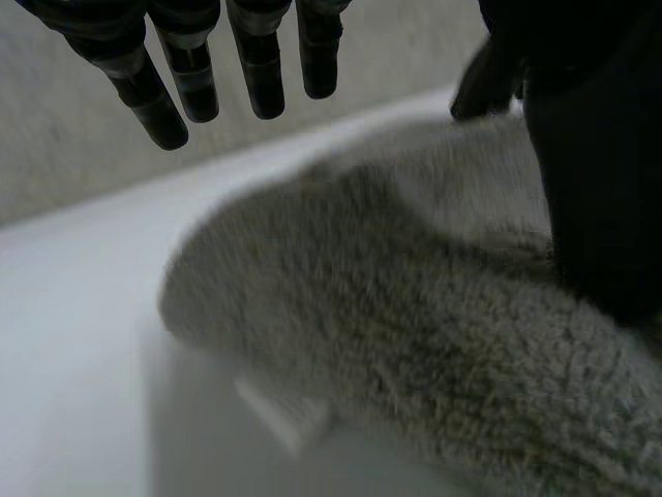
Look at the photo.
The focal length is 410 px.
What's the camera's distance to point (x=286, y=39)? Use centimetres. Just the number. 65.5
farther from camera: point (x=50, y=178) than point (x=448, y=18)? Nope
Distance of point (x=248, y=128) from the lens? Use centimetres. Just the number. 67.2
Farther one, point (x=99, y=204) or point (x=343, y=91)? point (x=343, y=91)
